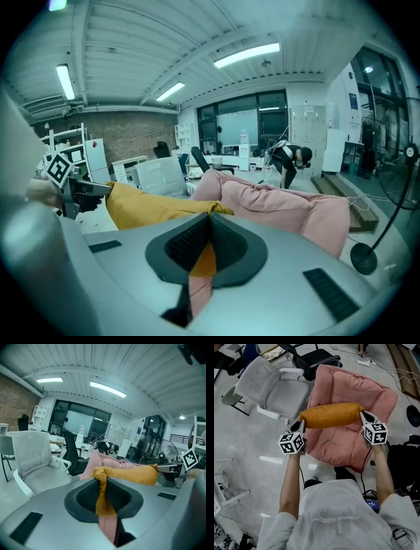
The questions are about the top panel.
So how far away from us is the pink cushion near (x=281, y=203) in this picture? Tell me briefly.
The pink cushion near (x=281, y=203) sits 0.28 m from the camera.
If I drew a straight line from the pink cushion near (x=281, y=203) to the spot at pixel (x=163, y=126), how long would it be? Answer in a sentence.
From the pink cushion near (x=281, y=203) to the spot at pixel (x=163, y=126) it is 4.88 m.
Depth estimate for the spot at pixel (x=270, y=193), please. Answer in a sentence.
The spot at pixel (x=270, y=193) has a depth from the camera of 0.32 m.
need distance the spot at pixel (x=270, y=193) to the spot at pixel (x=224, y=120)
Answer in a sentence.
Measured in 3D, the distance from the spot at pixel (x=270, y=193) to the spot at pixel (x=224, y=120) is 3.83 m.
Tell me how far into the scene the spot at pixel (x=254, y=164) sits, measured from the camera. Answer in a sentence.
From the viewpoint of this photo, the spot at pixel (x=254, y=164) is 2.94 m away.
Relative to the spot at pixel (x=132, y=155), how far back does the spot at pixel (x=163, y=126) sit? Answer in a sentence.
The extra depth of the spot at pixel (x=163, y=126) over the spot at pixel (x=132, y=155) is 0.95 m.
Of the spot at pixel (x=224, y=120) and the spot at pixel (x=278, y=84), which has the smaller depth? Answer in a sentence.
Of the spot at pixel (x=224, y=120) and the spot at pixel (x=278, y=84), nearest the camera position is the spot at pixel (x=278, y=84).
